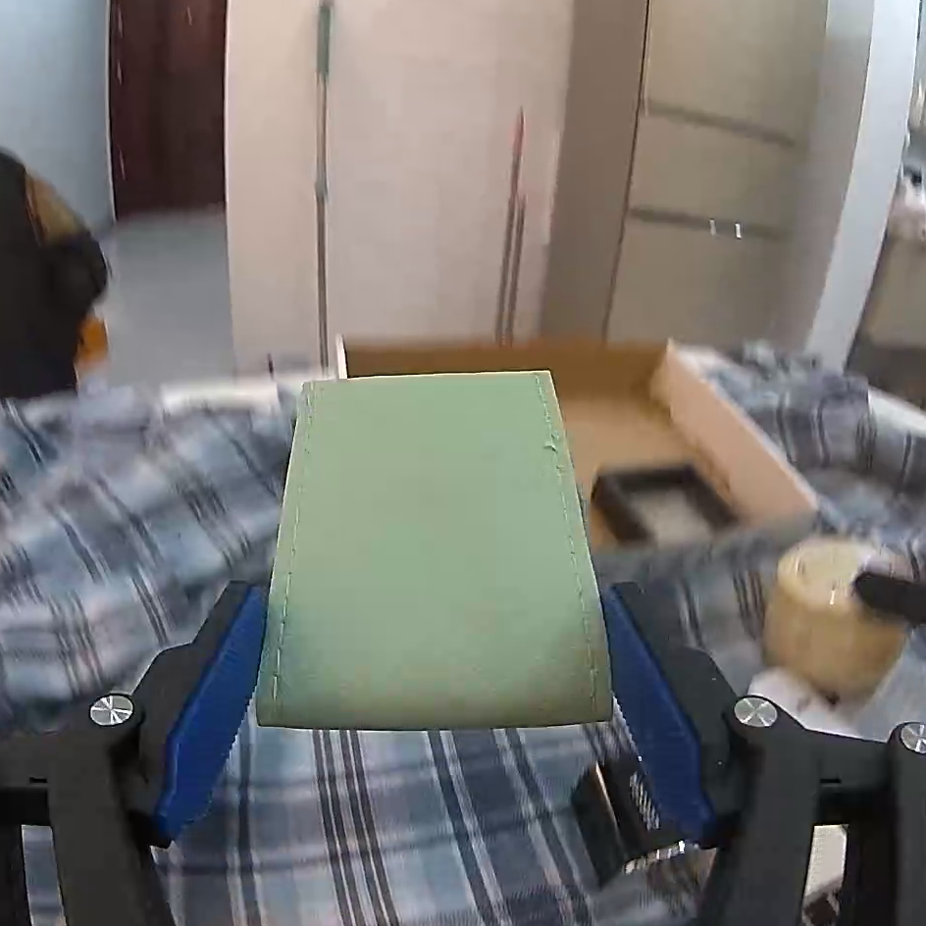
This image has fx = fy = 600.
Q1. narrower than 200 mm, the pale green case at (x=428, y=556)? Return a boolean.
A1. True

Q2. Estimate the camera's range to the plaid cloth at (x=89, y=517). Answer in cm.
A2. 26 cm

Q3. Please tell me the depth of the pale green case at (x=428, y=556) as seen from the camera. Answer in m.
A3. 0.13 m

